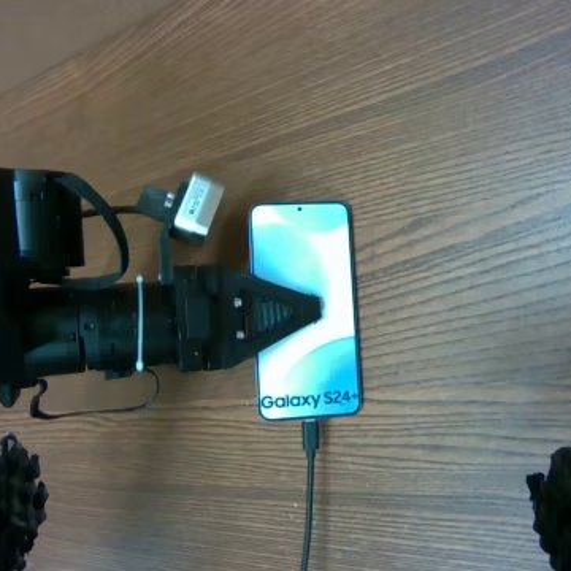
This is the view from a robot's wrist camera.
- Tell me whether the jaws would still fall short of the phone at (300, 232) once pushed 100mm along their axis.
a: No
b: Yes
- b
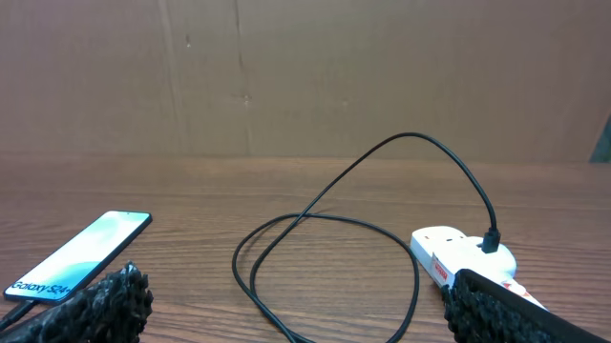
- Tell me whether the jaws would still fall short of the phone once pushed 300mm along their axis.
a: No
b: Yes
- a
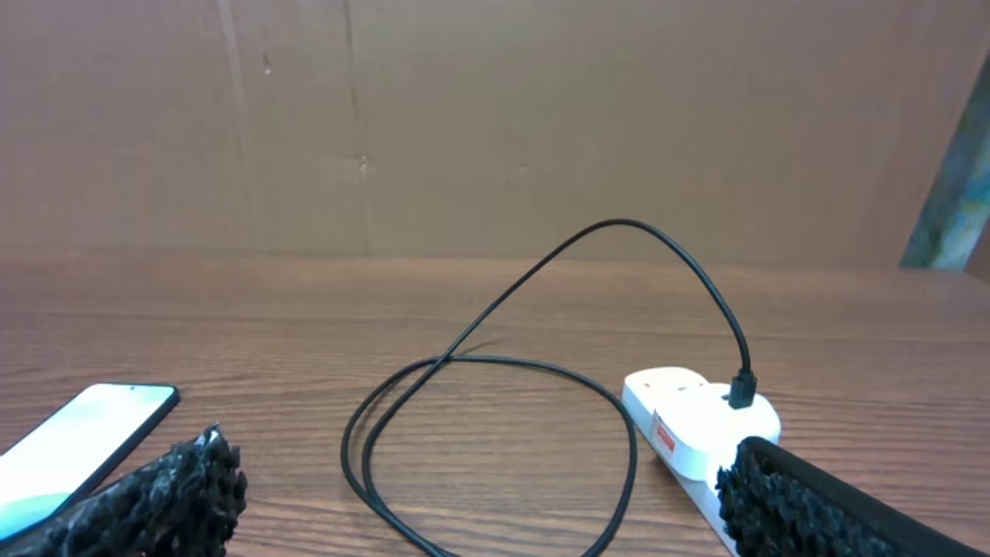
- Tell me whether the jaws would still fall short of the phone once pushed 120mm along their axis.
a: Yes
b: No
- a
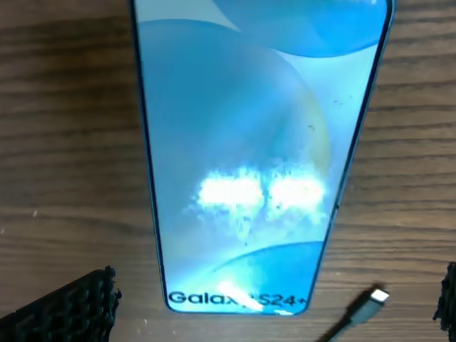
- Tell me whether the jaws would still fall short of the phone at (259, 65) once pushed 50mm along their axis.
a: No
b: Yes
- a
